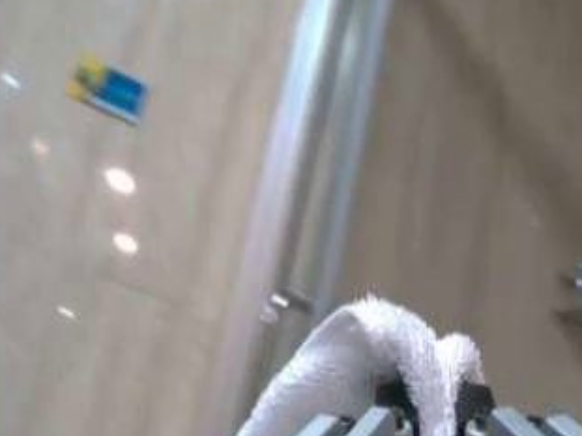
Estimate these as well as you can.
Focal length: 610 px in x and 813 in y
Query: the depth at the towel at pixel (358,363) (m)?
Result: 0.209 metres.
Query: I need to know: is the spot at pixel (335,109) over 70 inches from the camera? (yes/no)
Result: No.
